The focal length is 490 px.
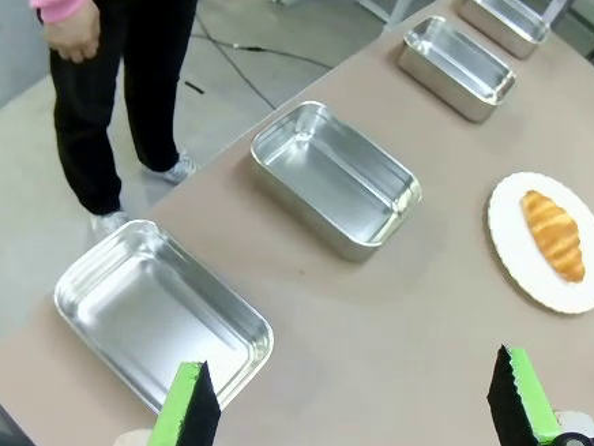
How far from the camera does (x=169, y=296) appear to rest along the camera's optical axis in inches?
18.89

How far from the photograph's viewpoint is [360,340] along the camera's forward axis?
51.2 centimetres

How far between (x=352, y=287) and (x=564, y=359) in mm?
304

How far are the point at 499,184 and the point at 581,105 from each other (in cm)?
38.1

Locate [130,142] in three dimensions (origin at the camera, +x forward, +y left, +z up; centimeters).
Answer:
(162.4, 57.5, 27.8)

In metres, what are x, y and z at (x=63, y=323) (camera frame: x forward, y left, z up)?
(0.442, 0.230, -0.097)

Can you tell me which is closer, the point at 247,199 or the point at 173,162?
the point at 247,199

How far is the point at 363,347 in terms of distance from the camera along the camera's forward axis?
0.51 meters

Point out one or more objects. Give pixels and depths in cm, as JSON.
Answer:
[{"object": "bread", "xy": [551, 233], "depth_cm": 62.0}]

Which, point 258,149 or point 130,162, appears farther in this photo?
point 130,162

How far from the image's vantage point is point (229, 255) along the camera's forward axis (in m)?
0.53

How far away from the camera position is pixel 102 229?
142.7 centimetres

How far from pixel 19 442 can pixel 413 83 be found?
3.576 ft

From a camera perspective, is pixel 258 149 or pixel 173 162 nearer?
pixel 258 149

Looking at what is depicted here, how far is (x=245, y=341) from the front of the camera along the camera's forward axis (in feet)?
1.54

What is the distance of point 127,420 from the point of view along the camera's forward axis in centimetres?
41.5

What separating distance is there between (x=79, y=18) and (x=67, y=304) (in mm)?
481

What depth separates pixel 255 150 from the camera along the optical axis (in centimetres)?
53.7
